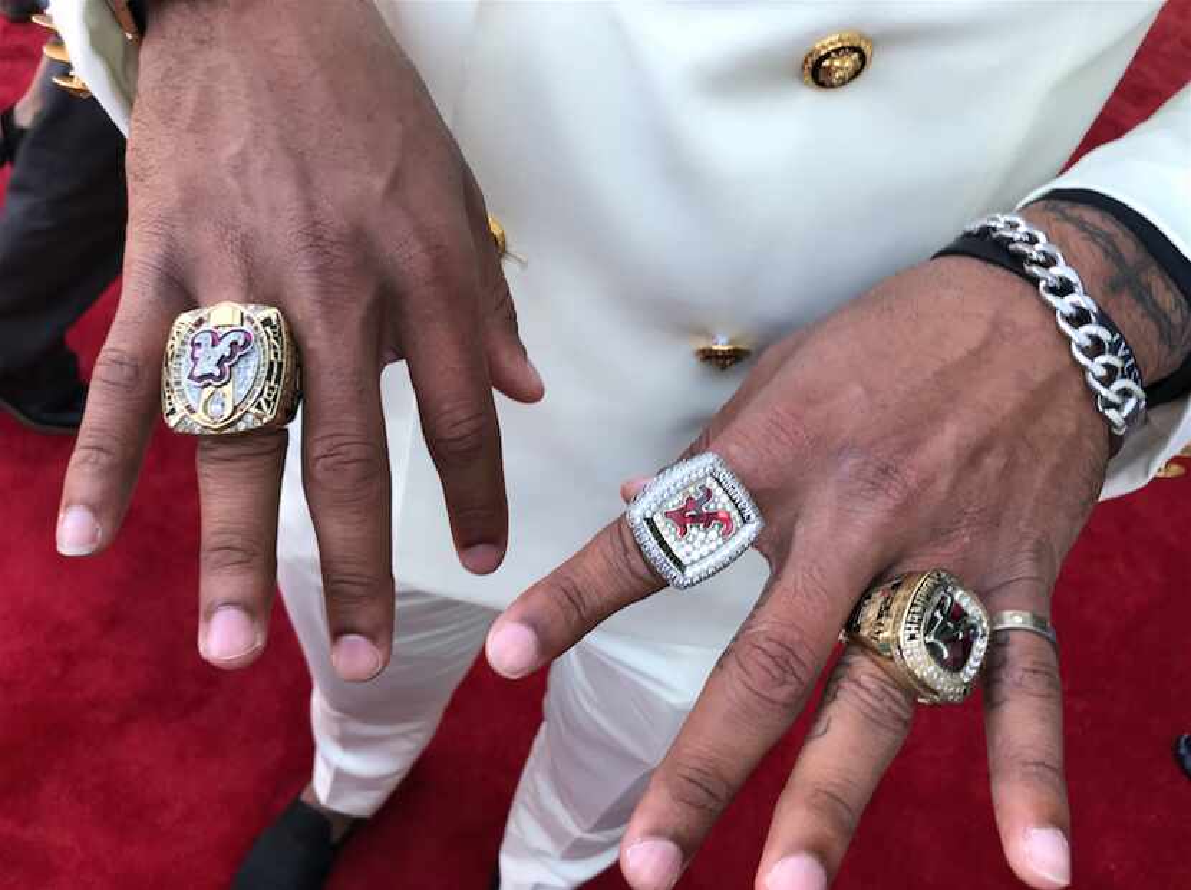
Jaw opening for the gold championship ring seen at <924, 633>?
28 mm.
Jaw opening for the silver chain bracelet?
12 mm.
how far apart the silver chain bracelet seen at <1074, 317> and the gold championship ring seen at <924, 633>
112 mm.
